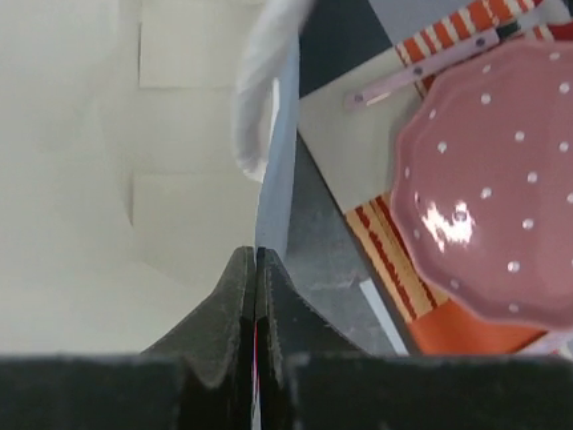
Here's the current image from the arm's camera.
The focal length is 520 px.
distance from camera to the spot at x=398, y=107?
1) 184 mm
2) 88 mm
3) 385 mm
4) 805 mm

3

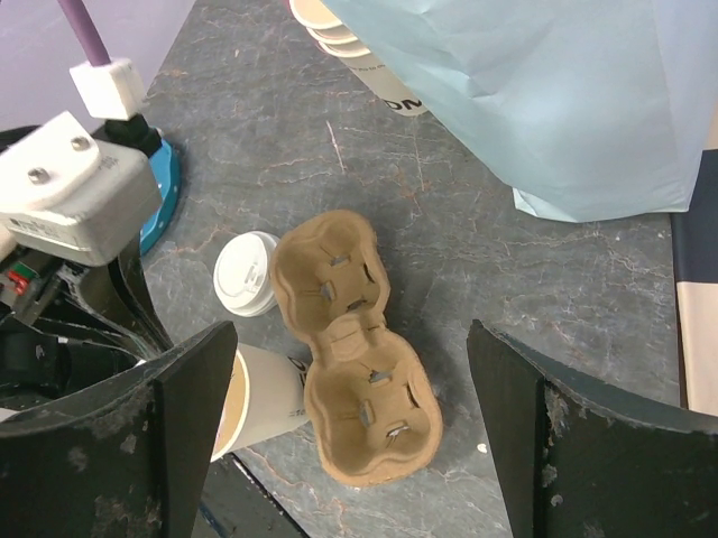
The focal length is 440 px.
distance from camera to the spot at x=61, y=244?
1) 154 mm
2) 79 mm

1

